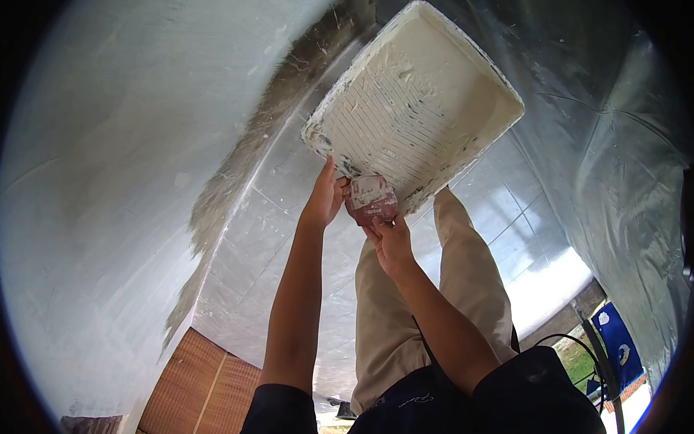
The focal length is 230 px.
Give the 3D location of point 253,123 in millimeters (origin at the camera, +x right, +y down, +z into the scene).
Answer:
(-252, -255, 547)

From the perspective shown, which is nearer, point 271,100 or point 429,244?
point 271,100

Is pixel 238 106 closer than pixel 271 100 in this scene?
Yes

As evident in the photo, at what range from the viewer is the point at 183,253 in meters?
0.646

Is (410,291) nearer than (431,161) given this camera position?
Yes

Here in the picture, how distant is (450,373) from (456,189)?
812 mm

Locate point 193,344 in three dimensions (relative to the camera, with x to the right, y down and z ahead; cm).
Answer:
(-167.4, 137.2, 177.8)

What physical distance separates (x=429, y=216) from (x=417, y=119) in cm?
68.1

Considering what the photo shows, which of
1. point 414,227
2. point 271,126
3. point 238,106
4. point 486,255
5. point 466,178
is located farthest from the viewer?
point 414,227

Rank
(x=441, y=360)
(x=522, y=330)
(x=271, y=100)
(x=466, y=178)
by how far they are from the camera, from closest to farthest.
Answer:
(x=441, y=360), (x=271, y=100), (x=466, y=178), (x=522, y=330)

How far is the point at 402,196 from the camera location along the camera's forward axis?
47.4 cm

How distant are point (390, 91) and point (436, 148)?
0.142 meters

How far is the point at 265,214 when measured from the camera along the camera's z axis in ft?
3.564

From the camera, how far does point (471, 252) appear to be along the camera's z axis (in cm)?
50.3

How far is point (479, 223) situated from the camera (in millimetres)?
979

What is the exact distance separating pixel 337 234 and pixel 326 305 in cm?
54.8

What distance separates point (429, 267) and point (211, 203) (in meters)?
1.023

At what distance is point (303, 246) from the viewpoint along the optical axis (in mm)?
352

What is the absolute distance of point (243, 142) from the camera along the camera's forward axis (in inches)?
22.96

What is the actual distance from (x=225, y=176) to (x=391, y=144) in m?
0.496

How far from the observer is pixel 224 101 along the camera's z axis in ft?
1.095

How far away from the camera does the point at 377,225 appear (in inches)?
17.15

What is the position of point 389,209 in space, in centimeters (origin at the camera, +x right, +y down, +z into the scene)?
(8.3, -1.5, 44.2)
